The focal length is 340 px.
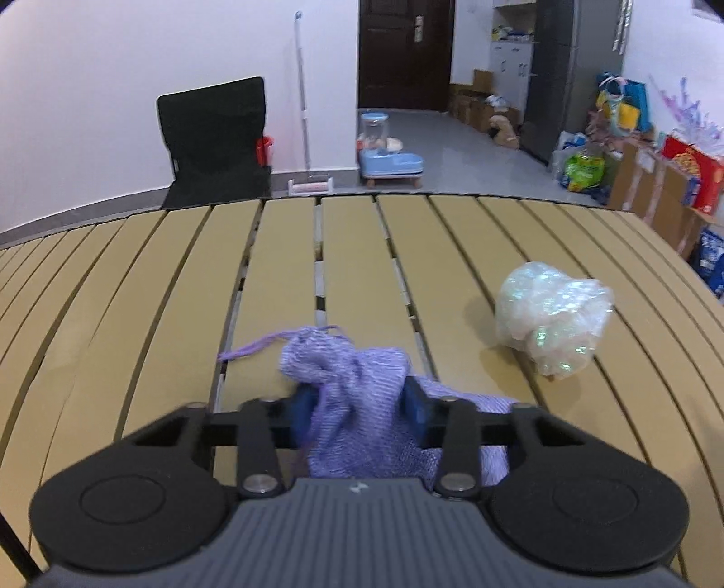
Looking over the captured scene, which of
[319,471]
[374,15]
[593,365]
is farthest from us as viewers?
[374,15]

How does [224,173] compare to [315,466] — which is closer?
[315,466]

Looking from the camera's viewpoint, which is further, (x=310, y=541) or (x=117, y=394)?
(x=117, y=394)

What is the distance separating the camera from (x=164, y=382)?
6.80 inches

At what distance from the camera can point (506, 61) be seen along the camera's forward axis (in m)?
2.605

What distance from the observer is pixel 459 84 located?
311.9 centimetres

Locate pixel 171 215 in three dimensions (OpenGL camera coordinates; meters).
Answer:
(-0.216, 0.100, -0.333)

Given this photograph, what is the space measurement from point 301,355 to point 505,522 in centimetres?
10.5

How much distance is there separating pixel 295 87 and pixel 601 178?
1939 millimetres

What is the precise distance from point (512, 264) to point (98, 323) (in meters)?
0.344

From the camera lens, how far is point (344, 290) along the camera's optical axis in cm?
23.8

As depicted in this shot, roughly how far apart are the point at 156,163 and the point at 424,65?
3.027m

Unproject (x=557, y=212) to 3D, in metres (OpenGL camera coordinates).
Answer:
(0.240, 0.111, -0.353)

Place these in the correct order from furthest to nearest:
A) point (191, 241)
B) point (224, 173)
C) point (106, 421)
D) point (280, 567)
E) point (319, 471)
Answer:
1. point (224, 173)
2. point (191, 241)
3. point (106, 421)
4. point (319, 471)
5. point (280, 567)

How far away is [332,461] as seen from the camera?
0.125 m

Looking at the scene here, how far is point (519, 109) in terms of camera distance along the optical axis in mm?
2588

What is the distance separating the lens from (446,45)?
281.8cm

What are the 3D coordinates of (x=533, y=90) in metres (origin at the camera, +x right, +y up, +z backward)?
(1.376, 1.695, -2.037)

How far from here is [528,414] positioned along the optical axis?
0.281 ft

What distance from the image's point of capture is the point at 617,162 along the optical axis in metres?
1.545

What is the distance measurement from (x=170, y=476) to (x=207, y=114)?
1.093 m

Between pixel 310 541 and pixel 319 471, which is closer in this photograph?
pixel 310 541

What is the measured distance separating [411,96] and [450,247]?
3725 millimetres
